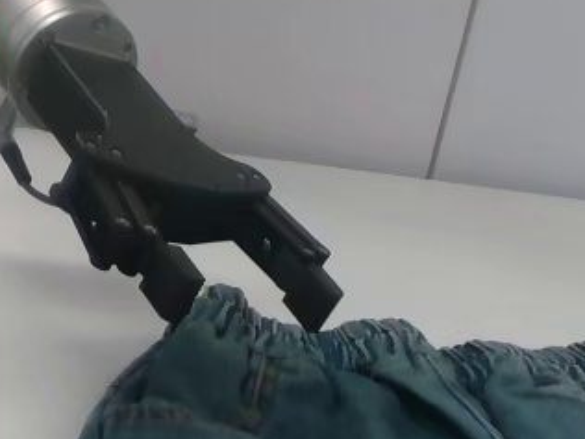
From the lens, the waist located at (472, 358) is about twenty-two inches away.
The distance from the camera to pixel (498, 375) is twenty-two inches.
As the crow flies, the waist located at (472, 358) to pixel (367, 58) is fourteen inches.
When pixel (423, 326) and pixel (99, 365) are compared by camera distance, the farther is pixel (423, 326).
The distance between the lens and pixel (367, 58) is thirty-four inches.
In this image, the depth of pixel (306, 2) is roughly thirty-three inches.
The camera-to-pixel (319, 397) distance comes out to twenty inches.
